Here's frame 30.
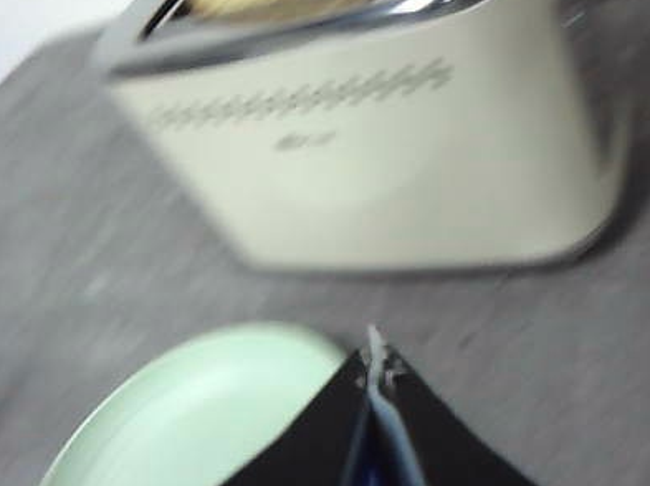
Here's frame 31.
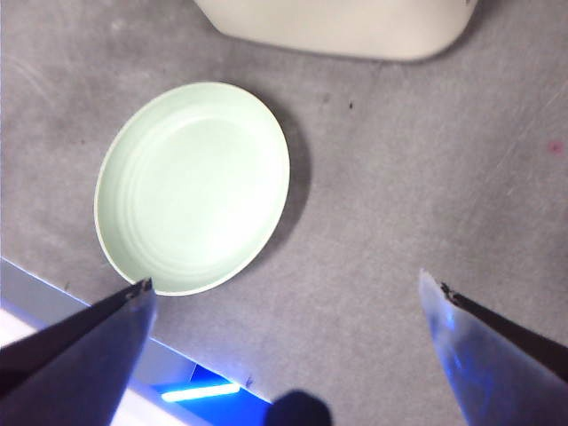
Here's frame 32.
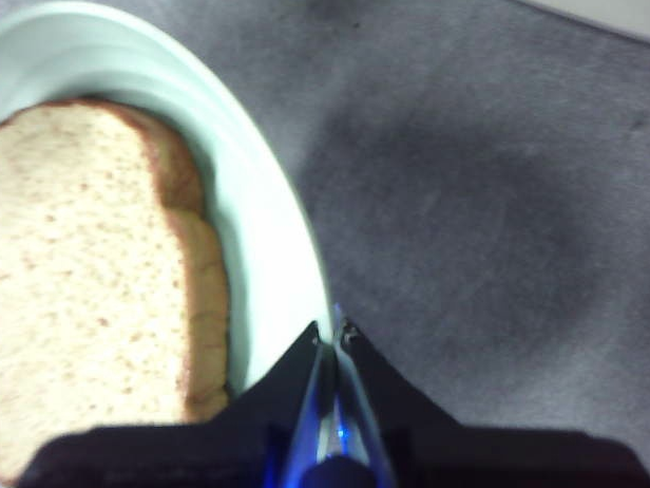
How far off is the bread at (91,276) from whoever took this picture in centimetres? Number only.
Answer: 16.9
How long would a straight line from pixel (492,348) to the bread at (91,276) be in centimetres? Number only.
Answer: 20.1
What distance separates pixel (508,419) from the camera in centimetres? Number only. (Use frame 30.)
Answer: 34.9
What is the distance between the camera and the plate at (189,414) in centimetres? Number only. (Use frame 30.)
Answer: 43.4
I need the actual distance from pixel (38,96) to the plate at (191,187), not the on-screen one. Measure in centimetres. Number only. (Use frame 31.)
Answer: 26.2
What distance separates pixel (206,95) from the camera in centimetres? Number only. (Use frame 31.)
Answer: 37.7
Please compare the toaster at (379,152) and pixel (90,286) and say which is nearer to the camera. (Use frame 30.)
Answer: toaster at (379,152)
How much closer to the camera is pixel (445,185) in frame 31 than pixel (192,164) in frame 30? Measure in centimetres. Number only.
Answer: 10.4
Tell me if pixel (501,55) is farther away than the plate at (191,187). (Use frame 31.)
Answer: Nope
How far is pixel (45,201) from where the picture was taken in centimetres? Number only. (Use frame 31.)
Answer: 43.9
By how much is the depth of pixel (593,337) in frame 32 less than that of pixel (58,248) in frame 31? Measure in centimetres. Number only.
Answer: 17.4
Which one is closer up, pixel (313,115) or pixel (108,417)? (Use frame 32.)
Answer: pixel (108,417)
